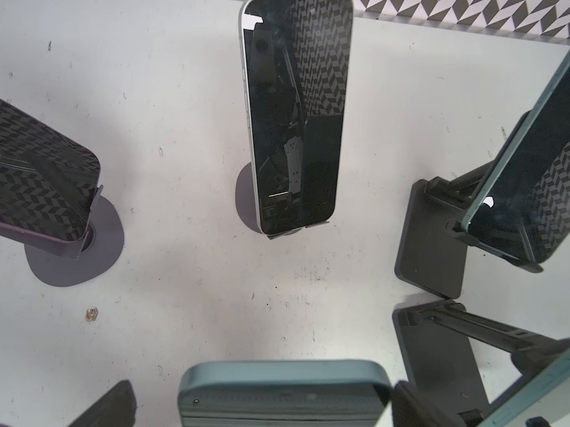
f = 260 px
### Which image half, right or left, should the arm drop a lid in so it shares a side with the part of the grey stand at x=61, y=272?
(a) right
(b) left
(b) left

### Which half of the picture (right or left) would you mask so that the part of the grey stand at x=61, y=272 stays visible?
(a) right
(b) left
(a) right

